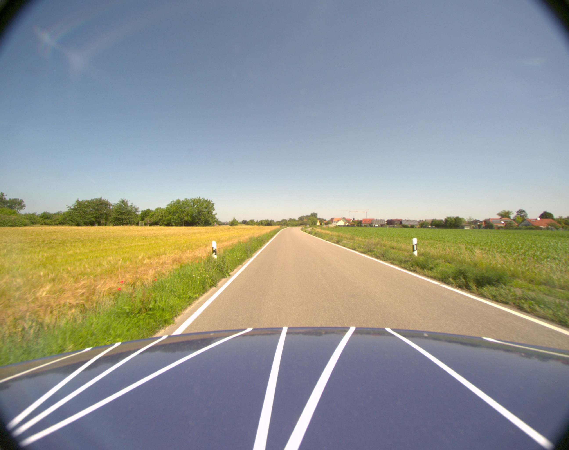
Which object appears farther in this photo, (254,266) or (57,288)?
(254,266)

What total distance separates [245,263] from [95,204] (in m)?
77.6

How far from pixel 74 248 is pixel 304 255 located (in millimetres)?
15753

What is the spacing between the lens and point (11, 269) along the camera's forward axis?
738 cm

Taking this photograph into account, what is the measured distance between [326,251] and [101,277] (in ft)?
32.9

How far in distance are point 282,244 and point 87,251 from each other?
12.9 meters

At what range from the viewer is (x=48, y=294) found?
170 inches

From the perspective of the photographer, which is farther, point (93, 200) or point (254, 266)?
point (93, 200)

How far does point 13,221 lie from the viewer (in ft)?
157

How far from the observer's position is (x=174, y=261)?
8062 mm

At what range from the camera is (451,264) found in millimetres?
10686

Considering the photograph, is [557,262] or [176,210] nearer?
[557,262]

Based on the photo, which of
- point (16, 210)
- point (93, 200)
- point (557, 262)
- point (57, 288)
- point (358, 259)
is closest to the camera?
point (57, 288)

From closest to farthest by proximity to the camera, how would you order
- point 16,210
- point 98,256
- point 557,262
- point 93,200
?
point 98,256
point 557,262
point 16,210
point 93,200

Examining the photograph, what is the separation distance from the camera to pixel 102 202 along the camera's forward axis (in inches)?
2421

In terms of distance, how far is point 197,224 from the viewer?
220 ft

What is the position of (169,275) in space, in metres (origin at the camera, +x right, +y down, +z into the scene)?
(-3.06, 1.26, 5.26)

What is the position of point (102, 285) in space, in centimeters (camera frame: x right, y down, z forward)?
(-447, 143, 489)

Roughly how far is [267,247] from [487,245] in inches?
1011

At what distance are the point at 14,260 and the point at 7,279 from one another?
3.95 metres

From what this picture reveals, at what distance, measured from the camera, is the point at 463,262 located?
32.8 ft

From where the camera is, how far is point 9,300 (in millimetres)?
3971

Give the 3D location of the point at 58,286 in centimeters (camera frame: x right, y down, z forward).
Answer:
(-554, 145, 488)
